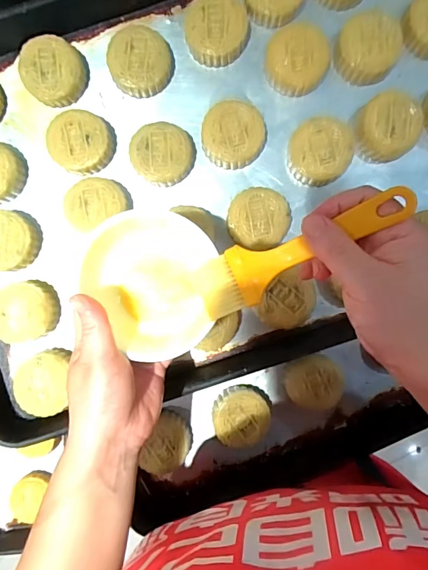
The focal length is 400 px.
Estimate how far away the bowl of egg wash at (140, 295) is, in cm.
32.5
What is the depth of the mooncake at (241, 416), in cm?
44.7
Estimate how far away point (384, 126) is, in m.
0.39
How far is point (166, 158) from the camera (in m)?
0.40
